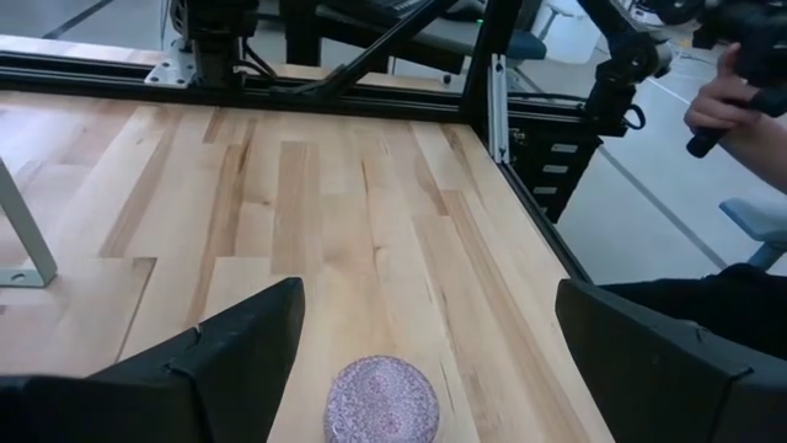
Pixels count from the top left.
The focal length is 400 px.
Tell me the horizontal and vertical moves to align the end effector with the pink cup. In cm, please.
1.8 cm left / 10.7 cm down
Would moving the gripper 3 cm in its pointing direction leave it still before the pink cup? Return a boolean.
true
